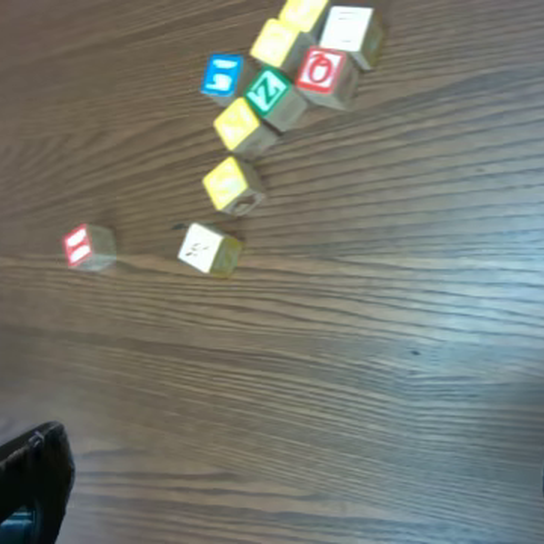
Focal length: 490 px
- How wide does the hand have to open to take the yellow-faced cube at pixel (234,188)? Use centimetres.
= 3.9
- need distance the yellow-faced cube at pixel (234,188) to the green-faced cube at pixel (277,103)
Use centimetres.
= 6.6
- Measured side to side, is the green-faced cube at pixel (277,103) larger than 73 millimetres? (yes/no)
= no
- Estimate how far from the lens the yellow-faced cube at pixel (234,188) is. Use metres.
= 0.352
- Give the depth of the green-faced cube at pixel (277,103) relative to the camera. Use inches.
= 13.5
